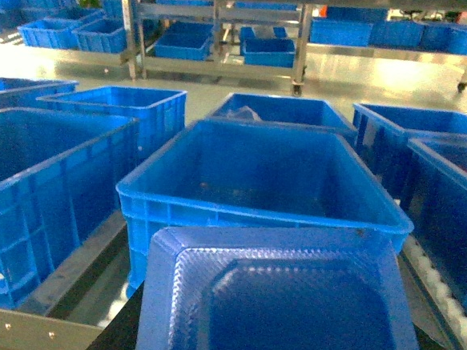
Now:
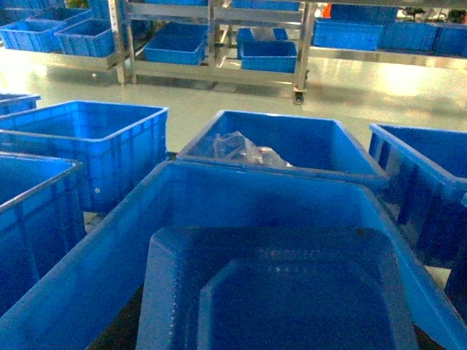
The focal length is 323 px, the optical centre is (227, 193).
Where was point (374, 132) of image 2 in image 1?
[356, 109]
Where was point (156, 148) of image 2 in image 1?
[178, 123]
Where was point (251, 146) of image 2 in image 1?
[256, 117]
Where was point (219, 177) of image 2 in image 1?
[235, 130]
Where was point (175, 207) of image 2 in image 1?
[203, 154]
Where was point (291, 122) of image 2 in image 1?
[288, 102]
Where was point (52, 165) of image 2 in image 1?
[117, 121]
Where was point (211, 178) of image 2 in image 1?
[230, 131]
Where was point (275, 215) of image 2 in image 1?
[276, 158]
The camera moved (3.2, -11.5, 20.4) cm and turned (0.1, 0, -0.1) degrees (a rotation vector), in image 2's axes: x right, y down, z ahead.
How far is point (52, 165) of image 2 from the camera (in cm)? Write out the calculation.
Same point in image 1: (117, 121)
Lens distortion: small
Corrected for the turn = (117, 121) rotated by (-0.1, 0, 0.1) degrees = (117, 121)
Disparity in x = 117 - 52 = 65 px
Pixels from centre = 117 - 227 = -110 px
Depth = (focal length * move right - pixels from centre * move ahead) / disparity = (323 * 3.2 - (-110) * 20.4) / 65 = (1033.6 - (-2244)) / 65 = 3277.6 / 65 = 50.4 cm
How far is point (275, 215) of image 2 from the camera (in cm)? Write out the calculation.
Same point in image 1: (276, 158)
Lens distortion: small
Corrected for the turn = (276, 158) rotated by (-0.1, 0, 0.1) degrees = (276, 159)
Disparity in y = 159 - 215 = -56 px
Pixels from centre = 159 - 193 = -34 px
Depth = (focal length * move down - pixels from centre * move ahead) / disparity = (323 * (-11.5) - (-34) * 20.4) / (-56) = (-3714.5 - (-693.6)) / (-56) = -3020.9 / (-56) = 53.9 cm
